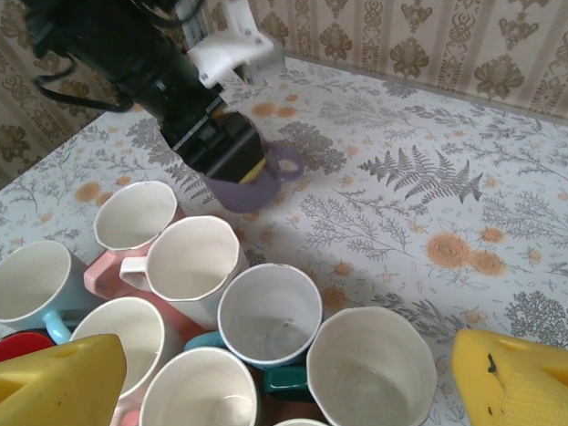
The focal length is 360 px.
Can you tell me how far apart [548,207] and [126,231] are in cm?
47.8

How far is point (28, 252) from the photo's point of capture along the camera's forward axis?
1.142ft

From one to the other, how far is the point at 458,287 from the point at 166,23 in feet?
1.202

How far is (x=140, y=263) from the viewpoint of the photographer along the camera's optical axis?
0.318 m

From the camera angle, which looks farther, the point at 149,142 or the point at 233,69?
the point at 149,142

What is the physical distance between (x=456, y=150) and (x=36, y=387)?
0.522 meters

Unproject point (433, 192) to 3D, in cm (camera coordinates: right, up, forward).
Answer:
(19.0, 2.7, 45.1)

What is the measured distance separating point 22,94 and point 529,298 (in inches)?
31.42

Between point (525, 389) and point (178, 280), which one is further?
point (178, 280)

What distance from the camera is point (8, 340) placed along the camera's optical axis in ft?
1.009

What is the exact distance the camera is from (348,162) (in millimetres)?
501

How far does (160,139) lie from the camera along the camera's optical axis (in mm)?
590

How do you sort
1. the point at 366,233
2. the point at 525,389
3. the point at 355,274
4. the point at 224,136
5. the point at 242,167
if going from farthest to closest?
the point at 366,233
the point at 355,274
the point at 242,167
the point at 224,136
the point at 525,389

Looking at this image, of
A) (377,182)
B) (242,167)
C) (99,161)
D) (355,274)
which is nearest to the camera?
(242,167)

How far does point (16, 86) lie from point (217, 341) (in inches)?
23.64

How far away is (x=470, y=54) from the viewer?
1.760ft

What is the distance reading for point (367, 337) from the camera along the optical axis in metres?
0.278

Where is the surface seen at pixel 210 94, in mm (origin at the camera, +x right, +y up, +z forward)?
(-61, 98, 295)

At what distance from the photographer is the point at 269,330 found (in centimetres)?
34.7

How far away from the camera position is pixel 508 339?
0.083 m

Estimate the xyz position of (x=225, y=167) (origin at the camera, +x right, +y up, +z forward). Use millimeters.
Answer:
(-51, 40, 314)

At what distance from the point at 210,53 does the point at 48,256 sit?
25.4 cm
